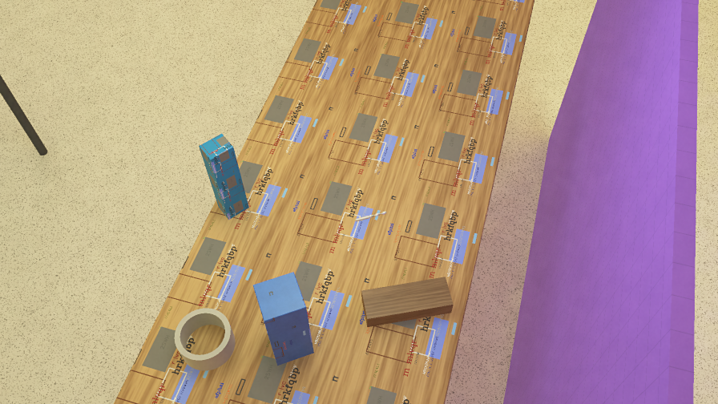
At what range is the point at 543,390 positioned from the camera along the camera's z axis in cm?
117.2

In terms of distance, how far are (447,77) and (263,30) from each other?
49.43 inches

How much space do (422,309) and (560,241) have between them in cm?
40.0

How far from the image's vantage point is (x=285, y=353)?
3.695 feet

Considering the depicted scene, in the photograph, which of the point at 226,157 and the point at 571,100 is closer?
the point at 226,157

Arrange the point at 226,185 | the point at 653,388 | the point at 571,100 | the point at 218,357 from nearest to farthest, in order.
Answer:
the point at 653,388 → the point at 218,357 → the point at 226,185 → the point at 571,100

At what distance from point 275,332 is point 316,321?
0.163 metres

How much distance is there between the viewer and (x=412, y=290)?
3.921 feet

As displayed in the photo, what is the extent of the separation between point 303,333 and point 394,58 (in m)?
0.757

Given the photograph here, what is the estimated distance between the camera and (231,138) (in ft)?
7.507

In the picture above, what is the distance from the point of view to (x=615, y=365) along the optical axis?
2.428 ft

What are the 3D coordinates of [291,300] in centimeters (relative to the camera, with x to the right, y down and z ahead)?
(-10.3, 15.1, 102.3)

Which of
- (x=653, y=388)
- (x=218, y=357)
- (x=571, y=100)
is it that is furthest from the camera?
(x=571, y=100)

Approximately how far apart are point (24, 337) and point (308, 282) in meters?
1.084

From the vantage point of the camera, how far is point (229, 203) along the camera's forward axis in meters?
1.288

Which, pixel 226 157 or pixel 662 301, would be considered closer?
pixel 662 301

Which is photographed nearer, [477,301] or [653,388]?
[653,388]

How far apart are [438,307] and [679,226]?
58.2 centimetres

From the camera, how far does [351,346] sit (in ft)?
3.847

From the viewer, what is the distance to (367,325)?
1188 mm

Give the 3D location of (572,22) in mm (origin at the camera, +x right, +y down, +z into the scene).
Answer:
(829, -698, 2605)

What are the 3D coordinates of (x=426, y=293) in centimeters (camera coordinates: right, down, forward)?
(12.0, 16.3, 119.1)

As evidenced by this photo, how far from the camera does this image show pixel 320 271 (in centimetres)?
125.8
